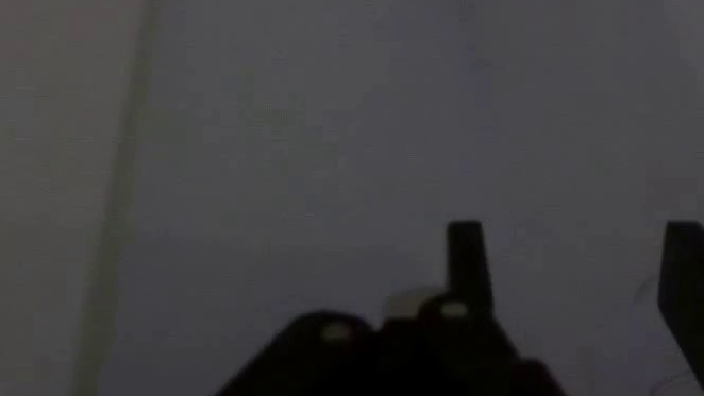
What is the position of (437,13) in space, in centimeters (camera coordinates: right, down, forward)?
(3.6, -7.7, 32.2)

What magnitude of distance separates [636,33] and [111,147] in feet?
0.57

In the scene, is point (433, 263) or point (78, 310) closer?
point (78, 310)

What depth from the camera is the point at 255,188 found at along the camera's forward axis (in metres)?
0.21

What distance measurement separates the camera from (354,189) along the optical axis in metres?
0.23

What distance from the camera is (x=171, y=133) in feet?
0.65

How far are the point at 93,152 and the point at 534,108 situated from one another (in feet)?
0.55

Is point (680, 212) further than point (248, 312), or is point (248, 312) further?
point (680, 212)

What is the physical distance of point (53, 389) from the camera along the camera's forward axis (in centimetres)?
14.7

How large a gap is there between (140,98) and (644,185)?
0.481 ft

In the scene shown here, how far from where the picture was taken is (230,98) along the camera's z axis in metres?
0.22

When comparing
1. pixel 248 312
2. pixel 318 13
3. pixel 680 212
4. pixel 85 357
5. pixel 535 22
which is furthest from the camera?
pixel 535 22

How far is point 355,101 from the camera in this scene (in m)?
0.26

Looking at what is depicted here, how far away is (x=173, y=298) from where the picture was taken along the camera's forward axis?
0.17 m

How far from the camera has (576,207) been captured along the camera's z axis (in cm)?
25.1

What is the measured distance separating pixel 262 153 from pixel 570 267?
10.5 cm

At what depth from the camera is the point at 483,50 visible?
32.5 cm

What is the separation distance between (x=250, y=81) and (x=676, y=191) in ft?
0.42

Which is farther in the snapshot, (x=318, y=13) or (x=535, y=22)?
(x=535, y=22)

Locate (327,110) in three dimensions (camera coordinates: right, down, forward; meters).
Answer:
(-0.007, -0.027, 0.243)

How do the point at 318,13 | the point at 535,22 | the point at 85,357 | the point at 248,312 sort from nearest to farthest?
the point at 85,357 < the point at 248,312 < the point at 318,13 < the point at 535,22

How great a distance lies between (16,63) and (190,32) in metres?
0.05

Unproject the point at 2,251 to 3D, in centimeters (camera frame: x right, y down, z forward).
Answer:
(-6.4, 1.0, 15.3)
